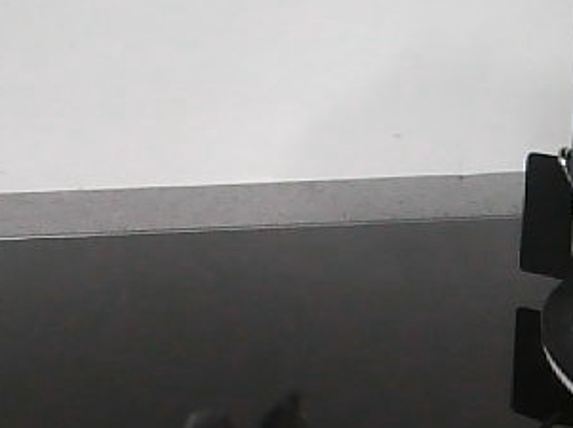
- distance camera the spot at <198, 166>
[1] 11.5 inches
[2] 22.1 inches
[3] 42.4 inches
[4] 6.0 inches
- [2]
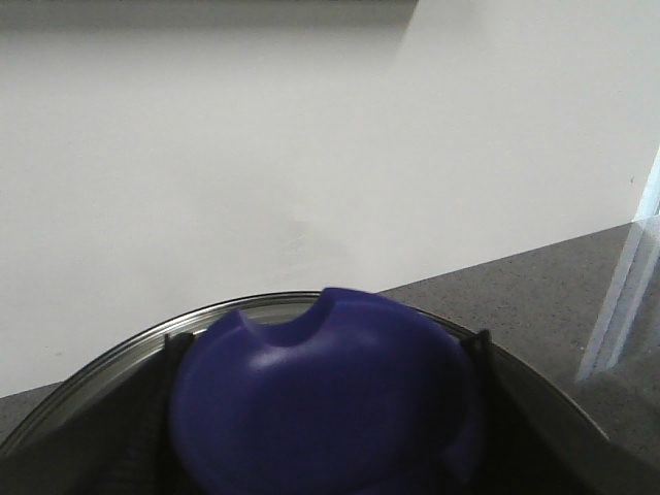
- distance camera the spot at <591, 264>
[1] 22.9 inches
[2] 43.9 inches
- [1]
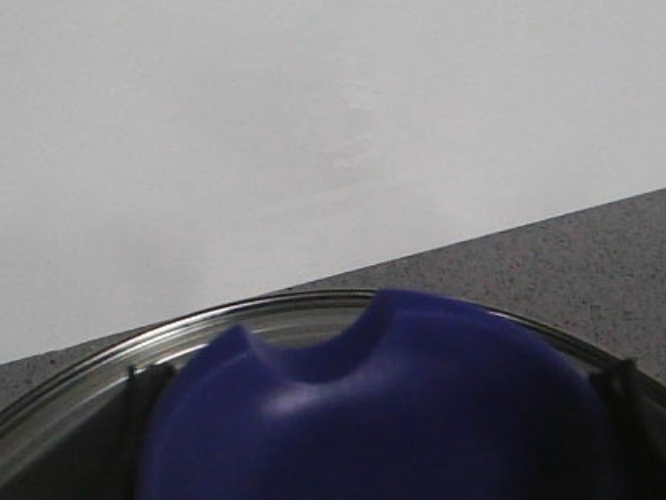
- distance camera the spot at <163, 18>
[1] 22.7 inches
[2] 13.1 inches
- [2]
